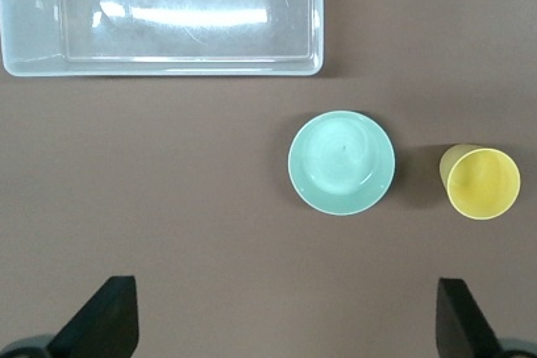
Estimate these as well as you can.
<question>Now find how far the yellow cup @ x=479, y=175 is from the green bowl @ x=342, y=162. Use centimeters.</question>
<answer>15.9 centimeters</answer>
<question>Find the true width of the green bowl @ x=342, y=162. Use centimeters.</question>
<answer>Just about 12.3 centimeters.</answer>
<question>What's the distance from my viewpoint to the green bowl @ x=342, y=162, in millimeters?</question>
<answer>The camera is 618 millimeters from the green bowl @ x=342, y=162.</answer>
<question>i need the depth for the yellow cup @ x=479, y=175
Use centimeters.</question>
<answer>58.3 centimeters.</answer>
